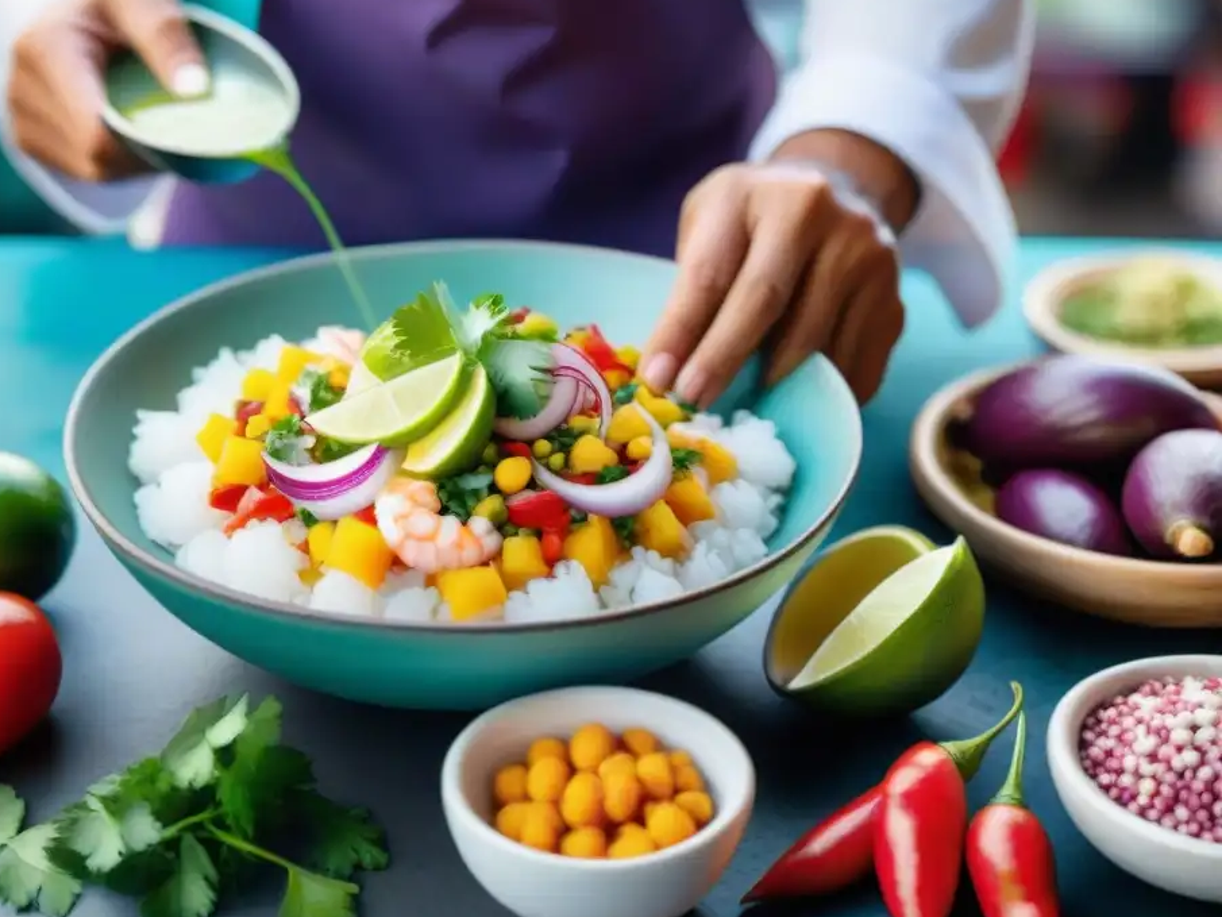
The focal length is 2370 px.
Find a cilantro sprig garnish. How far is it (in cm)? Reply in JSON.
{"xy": [176, 832], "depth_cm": 72.8}
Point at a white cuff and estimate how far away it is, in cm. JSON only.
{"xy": [929, 151], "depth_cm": 102.2}
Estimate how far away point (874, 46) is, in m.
1.057
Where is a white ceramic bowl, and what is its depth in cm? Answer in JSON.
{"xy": [596, 881], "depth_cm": 67.6}
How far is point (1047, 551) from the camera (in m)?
0.844
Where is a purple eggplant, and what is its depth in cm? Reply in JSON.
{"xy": [1080, 413], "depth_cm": 89.1}
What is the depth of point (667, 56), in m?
1.152
